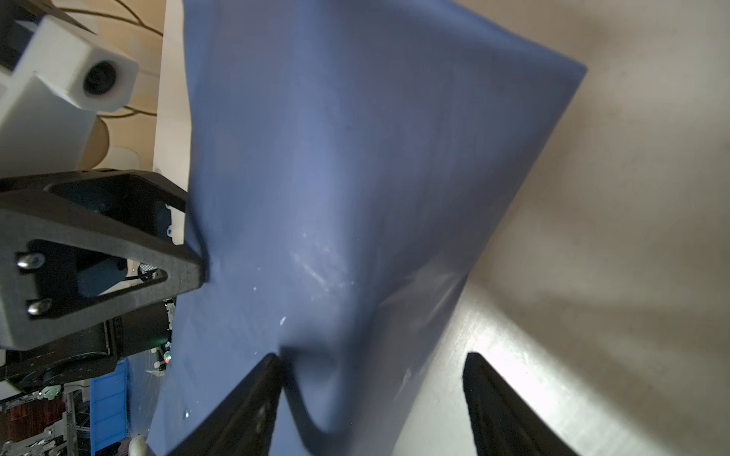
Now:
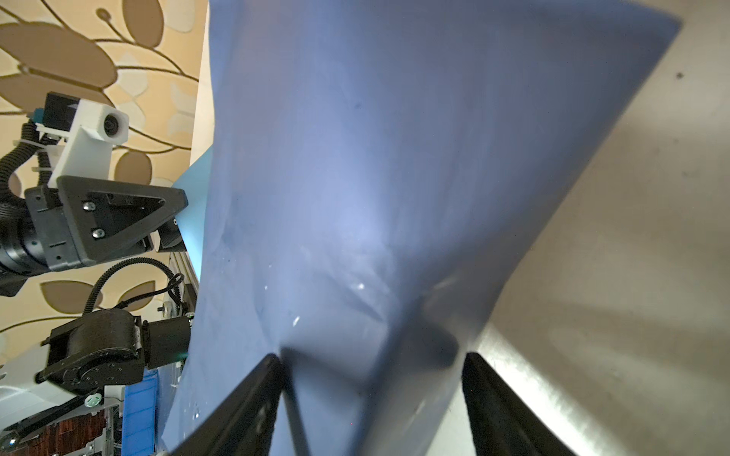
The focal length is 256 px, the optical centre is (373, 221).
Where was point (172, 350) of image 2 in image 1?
[147, 338]
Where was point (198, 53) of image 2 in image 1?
[159, 0]
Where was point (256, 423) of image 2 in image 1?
on the gripper
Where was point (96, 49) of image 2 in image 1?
out of view
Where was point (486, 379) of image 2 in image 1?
on the gripper
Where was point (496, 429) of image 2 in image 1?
on the gripper
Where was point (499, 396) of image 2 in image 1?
on the gripper
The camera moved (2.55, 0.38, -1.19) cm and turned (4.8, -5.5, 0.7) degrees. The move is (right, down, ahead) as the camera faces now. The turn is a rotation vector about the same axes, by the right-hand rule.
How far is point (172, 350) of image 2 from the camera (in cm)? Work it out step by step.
Same point in image 1: (147, 338)
Lens distortion: small, but non-square pixels can throw off triangulation
Estimated depth ≈ 37.7 cm
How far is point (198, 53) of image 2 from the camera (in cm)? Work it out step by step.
Same point in image 1: (159, 0)
Lens distortion: small, but non-square pixels can throw off triangulation
Estimated depth ≈ 53.5 cm
